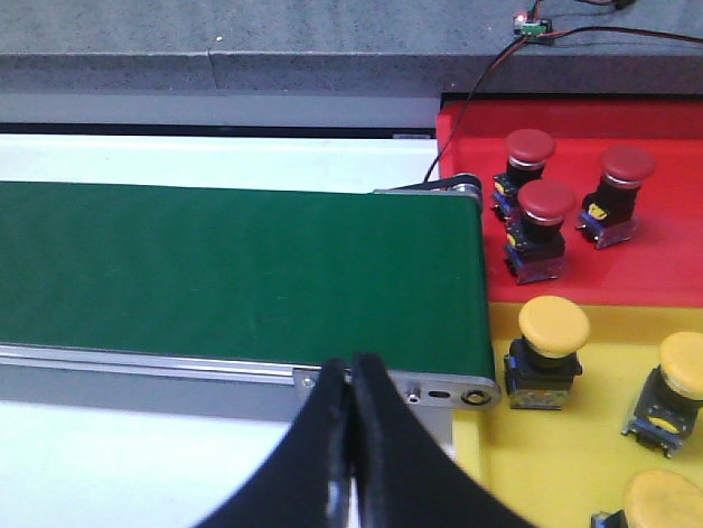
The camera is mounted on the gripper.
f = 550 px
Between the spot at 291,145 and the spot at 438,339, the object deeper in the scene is the spot at 291,145.
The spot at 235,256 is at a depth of thirty-seven centimetres.
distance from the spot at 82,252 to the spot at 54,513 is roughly sixteen centimetres
